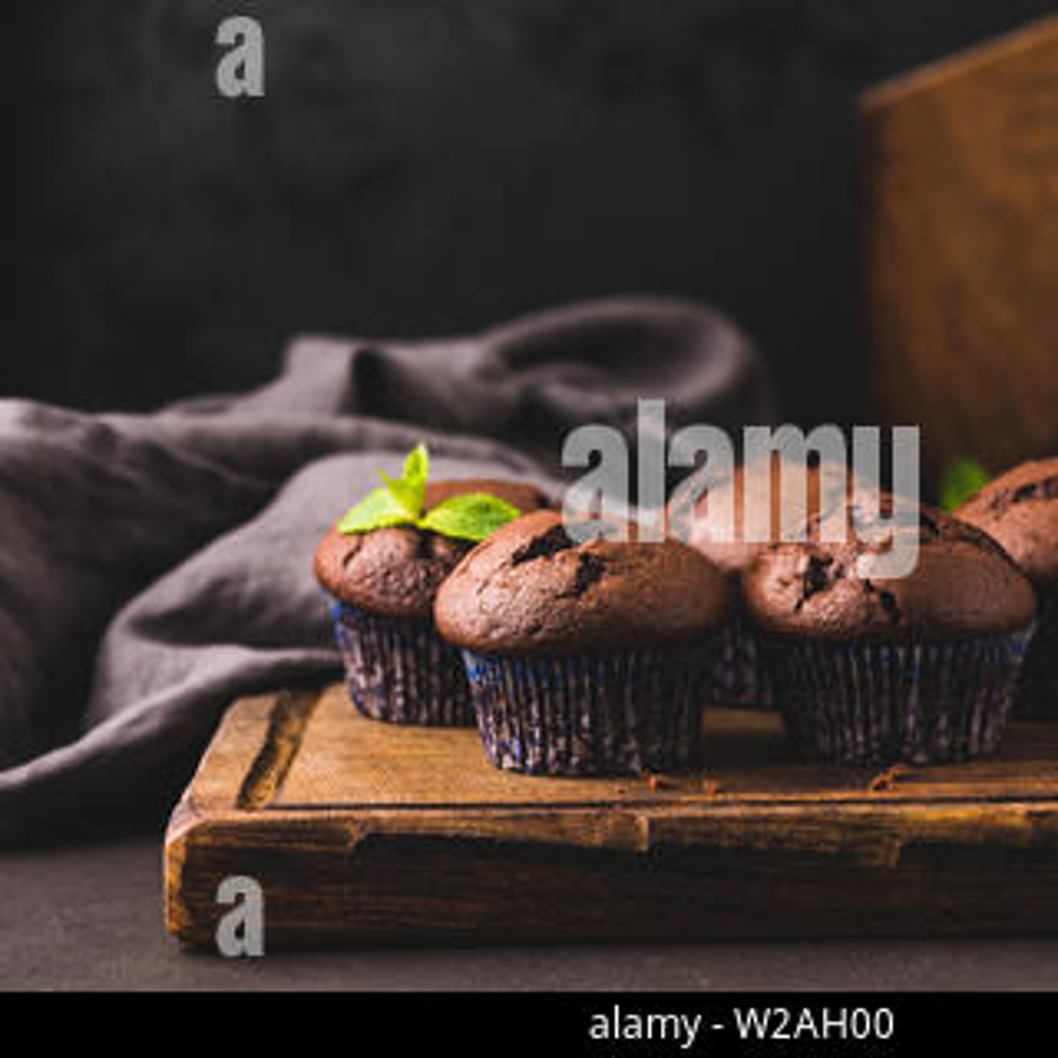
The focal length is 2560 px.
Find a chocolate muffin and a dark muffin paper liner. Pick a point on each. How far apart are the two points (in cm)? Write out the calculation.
Chocolate muffin: at (583, 646), depth ≈ 61.5 cm
Dark muffin paper liner: at (897, 699), depth ≈ 62.7 cm
Offset across the image ≈ 7.7 cm
Depth offset = 62.7 - 61.5 = 1.2 cm
Distance = √(offset across the image² + depth offset²) = √(7.7² + 1.2²) = 7.8 cm
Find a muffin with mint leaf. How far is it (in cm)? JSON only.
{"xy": [405, 586], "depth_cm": 66.8}
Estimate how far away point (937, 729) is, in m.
0.628
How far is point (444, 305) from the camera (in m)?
1.022
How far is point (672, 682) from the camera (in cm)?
62.8
